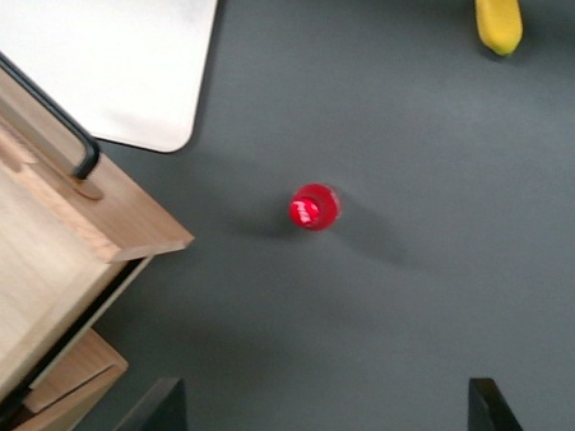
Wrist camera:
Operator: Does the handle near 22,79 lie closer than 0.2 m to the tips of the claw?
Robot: no
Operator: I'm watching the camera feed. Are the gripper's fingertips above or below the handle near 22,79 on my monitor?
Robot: below
